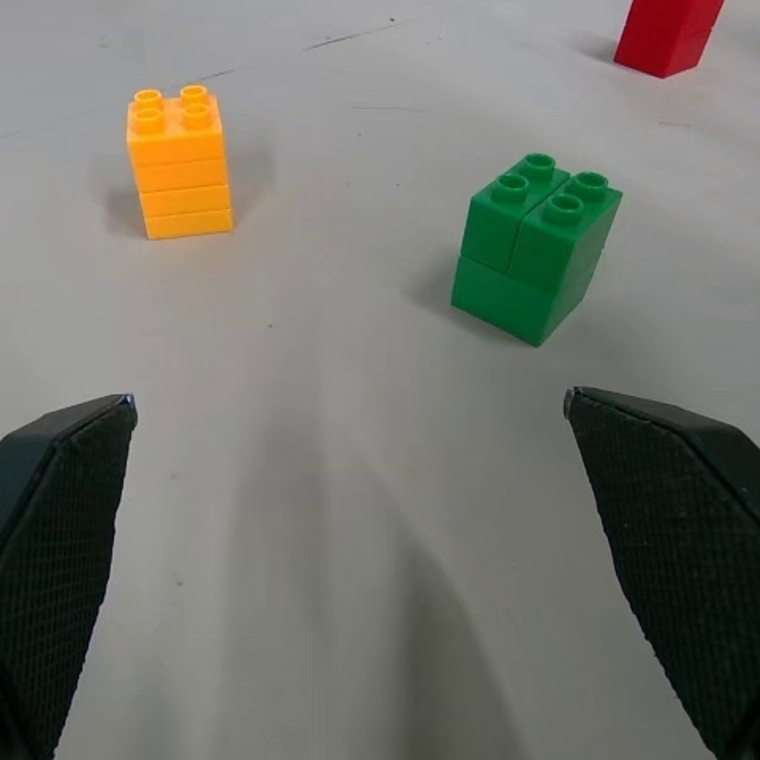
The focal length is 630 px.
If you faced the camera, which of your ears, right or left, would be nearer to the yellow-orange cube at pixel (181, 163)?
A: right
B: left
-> A
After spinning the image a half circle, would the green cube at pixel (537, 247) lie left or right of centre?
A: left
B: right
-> A
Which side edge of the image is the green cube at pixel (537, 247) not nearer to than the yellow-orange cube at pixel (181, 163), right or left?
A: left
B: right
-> A
